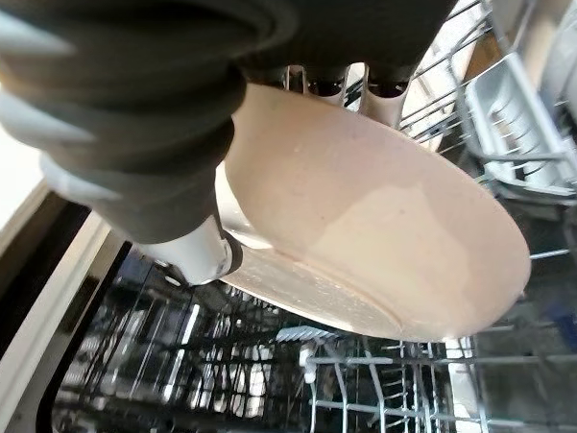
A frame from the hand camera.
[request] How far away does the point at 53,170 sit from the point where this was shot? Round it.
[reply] 6 cm.
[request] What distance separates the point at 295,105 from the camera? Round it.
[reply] 8 cm.
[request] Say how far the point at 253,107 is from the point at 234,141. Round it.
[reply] 1 cm.
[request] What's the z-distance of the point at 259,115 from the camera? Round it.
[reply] 9 cm.
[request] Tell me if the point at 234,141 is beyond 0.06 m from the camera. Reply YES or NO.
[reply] YES.
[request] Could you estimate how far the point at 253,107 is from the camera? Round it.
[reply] 8 cm.
